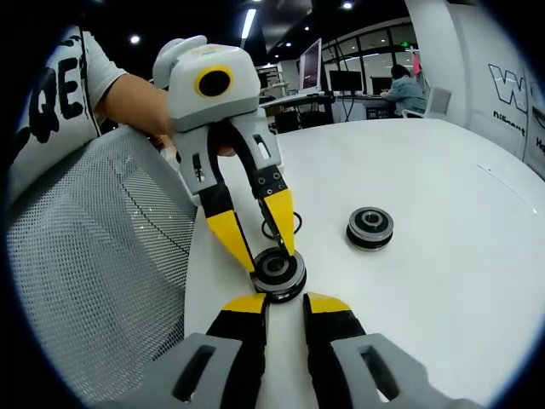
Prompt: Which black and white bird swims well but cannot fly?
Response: A penguin

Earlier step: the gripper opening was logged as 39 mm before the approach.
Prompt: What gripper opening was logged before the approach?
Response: 39 mm

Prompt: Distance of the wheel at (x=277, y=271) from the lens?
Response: About 123 mm.

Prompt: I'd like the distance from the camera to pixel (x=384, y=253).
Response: About 135 mm.

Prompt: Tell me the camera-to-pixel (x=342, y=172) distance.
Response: About 264 mm.

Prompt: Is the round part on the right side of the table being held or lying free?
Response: It is lying free on the table.

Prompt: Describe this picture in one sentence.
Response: In an office, a hand-held gripper with yellow-tipped fingers reaches for a round metal and black part on a white table, with a similar part nearby and another gripper's fingers at the bottom edge.

